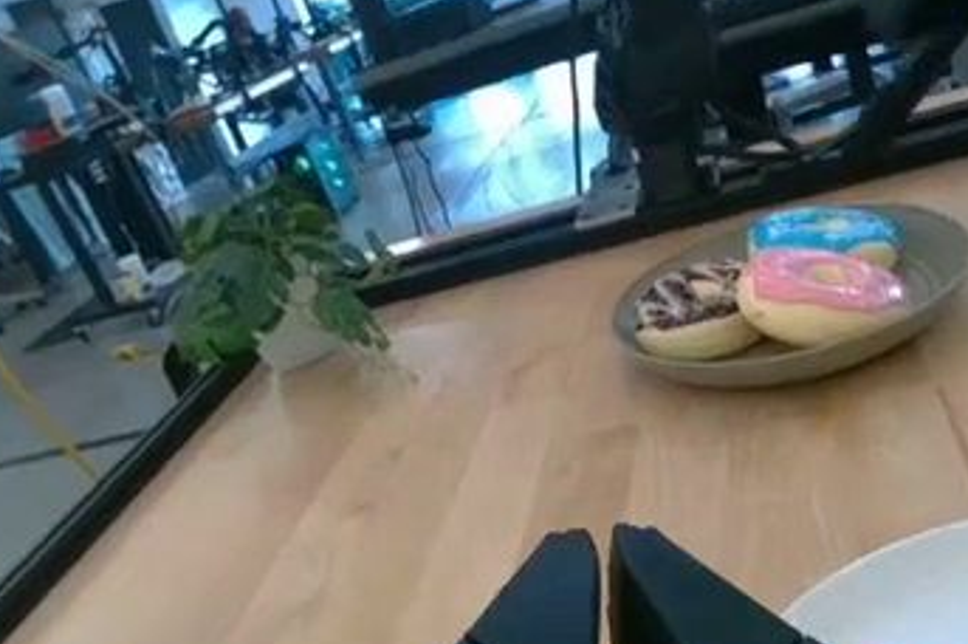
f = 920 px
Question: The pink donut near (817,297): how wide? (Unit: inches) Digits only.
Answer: 3.1

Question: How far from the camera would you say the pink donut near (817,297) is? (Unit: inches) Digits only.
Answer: 17.1

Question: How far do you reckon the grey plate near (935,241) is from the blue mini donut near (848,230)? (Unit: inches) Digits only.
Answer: 1.8

